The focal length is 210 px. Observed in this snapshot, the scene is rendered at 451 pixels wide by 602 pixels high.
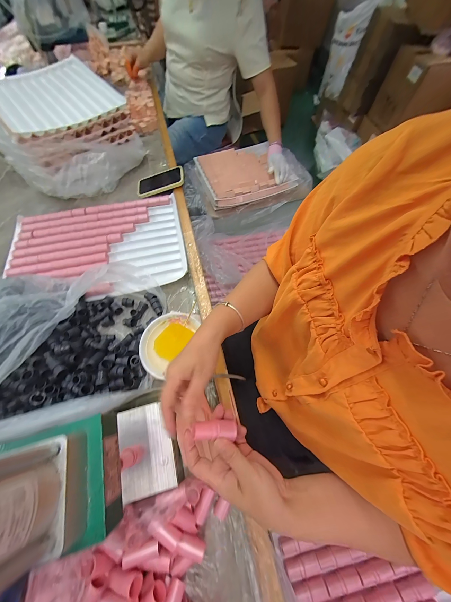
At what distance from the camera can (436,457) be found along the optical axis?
0.545ft

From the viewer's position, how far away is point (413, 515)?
180 mm

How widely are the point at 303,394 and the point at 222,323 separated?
14.9cm

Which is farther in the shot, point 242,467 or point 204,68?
point 204,68

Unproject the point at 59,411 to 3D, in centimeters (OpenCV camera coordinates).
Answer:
(-26.2, 17.5, 33.2)

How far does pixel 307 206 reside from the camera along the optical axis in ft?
0.936

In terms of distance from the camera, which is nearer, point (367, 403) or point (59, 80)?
point (367, 403)

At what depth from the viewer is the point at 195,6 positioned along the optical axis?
742 mm

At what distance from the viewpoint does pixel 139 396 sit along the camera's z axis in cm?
38.9

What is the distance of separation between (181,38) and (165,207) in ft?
2.491

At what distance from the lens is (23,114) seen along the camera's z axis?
573 millimetres

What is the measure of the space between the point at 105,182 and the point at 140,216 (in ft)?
0.586

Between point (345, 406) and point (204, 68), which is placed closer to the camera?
point (345, 406)

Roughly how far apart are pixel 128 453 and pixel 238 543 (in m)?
0.222

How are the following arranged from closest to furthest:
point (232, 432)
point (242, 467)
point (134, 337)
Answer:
1. point (242, 467)
2. point (232, 432)
3. point (134, 337)

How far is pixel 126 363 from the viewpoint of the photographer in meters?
0.403

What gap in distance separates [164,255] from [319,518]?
0.553 m

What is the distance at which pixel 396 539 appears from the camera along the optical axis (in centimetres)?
24.3

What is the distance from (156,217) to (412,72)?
6.111 feet

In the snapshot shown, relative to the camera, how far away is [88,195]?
657mm

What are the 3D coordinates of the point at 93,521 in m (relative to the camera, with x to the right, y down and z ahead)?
(-0.106, 0.176, 0.168)

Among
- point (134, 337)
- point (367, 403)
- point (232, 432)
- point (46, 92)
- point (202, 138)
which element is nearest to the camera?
point (367, 403)

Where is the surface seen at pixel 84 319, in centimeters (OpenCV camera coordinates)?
(-30.6, 4.0, 45.7)
